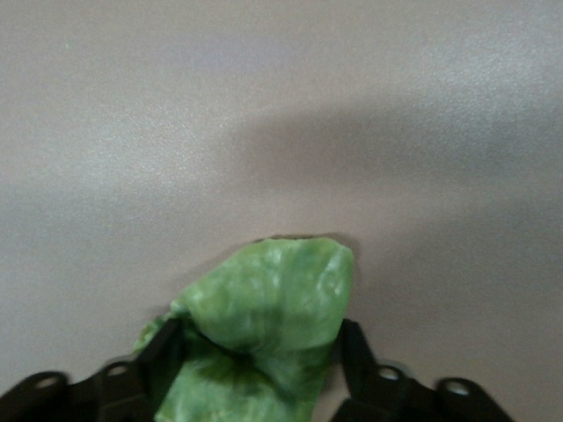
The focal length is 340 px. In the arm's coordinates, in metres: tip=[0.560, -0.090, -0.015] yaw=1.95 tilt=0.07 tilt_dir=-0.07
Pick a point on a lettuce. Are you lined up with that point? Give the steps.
Lettuce: pixel (274, 308)
Spot straight below the gripper: (262, 343)
Offset right in the image ≈ 0.008 m
Offset up in the image ≈ 0.030 m
Image right, in the arm's axes = (cos(yaw), sin(yaw)) = (cos(1.95), sin(1.95)) = (-0.370, 0.929)
Image up, in the arm's axes = (-sin(yaw), cos(yaw)) = (-0.929, -0.370)
Move = offset right × image right + offset up × image up = 0.008 × (-0.370, 0.929) + 0.030 × (-0.929, -0.370) = (-0.031, -0.004) m
New position = tip + move = (0.560, -0.090) + (-0.031, -0.004) = (0.529, -0.094) m
Length of the move = √((-0.031)² + (-0.004)²) = 0.031 m
Lined up (within 0.02 m)? 0.031 ≥ 0.02, so no
